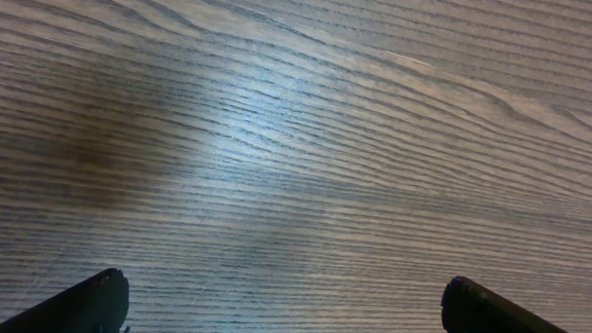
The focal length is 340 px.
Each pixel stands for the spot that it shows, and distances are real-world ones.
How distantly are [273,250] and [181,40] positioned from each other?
10.7cm

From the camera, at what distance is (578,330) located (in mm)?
256

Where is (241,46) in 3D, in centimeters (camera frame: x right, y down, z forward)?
(-2.5, -5.5, 15.3)

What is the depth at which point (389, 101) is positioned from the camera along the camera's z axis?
7.16 inches

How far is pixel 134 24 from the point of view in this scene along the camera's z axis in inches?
5.40

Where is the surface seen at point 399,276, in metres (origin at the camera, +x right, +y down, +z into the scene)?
(0.060, 0.064, 0.195)

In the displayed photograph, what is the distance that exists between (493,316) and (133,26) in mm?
158

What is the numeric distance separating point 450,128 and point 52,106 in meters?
0.20

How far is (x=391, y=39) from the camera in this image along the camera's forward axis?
0.18m

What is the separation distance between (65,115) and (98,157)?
20 millimetres

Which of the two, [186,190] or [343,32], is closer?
[186,190]

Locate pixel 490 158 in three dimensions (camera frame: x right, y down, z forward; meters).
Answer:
(0.122, -0.005, 0.211)

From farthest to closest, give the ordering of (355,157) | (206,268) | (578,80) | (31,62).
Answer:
(578,80), (355,157), (206,268), (31,62)

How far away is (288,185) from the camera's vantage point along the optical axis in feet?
0.55

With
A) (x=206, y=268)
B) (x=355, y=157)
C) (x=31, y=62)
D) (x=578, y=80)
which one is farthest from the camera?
(x=578, y=80)

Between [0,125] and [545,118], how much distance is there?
0.30 meters

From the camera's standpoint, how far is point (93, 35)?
133mm

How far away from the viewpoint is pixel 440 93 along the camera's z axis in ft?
0.63

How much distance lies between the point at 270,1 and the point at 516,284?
9.38 inches

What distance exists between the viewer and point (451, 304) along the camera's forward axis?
92 millimetres

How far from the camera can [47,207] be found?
5.18 inches

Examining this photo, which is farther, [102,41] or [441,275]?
[441,275]
